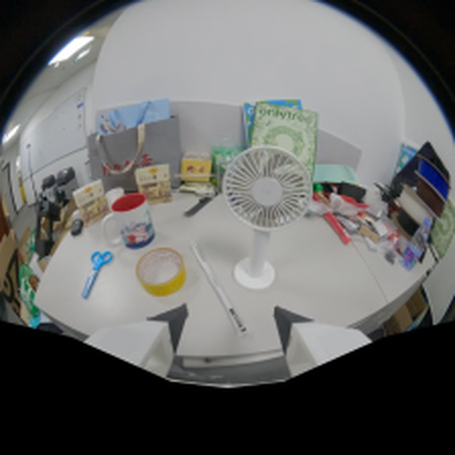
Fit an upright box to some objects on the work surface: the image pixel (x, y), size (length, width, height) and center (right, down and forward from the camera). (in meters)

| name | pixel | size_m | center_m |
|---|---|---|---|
| yellow tape roll | [161, 271] | [0.089, 0.088, 0.031] | [-0.115, 0.075, 0.283] |

